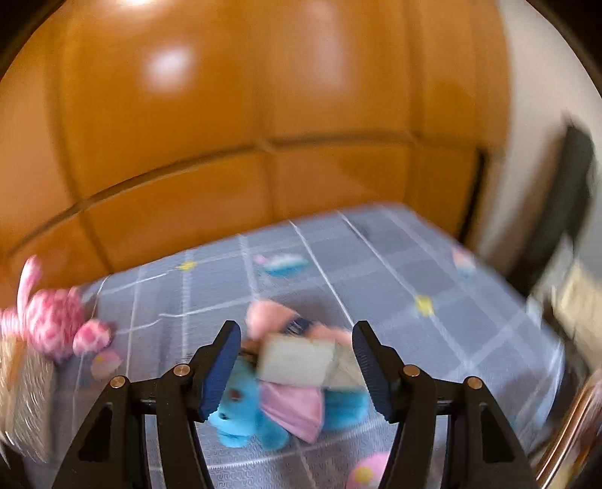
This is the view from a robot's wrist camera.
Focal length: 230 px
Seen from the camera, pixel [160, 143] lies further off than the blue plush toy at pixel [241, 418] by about 157 mm.
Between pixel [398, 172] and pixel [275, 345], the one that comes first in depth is pixel [275, 345].
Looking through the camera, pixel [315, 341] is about 190 mm away.
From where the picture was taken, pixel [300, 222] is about 468 mm away.
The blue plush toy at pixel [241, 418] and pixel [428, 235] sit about 445 mm from each other.
